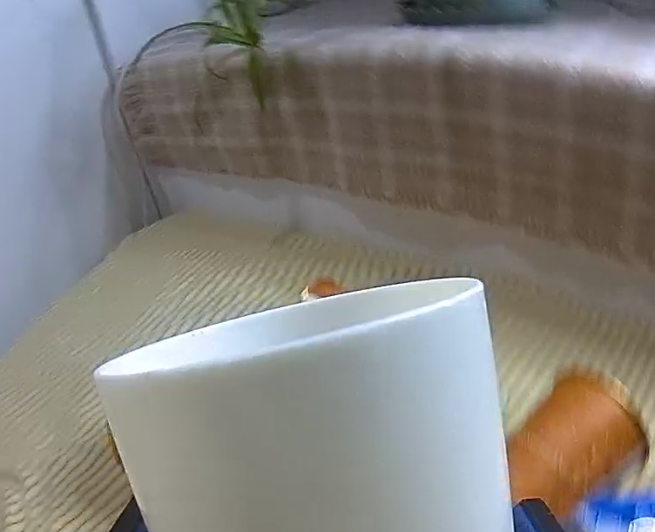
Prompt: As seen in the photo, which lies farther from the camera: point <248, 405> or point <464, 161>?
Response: point <464, 161>

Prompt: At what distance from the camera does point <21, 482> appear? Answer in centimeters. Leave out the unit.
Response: 33.4

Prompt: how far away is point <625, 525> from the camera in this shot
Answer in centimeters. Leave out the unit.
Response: 18.4

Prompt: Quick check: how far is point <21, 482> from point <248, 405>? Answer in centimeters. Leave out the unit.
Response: 37.6

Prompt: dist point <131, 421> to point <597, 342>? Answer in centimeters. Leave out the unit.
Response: 36.6

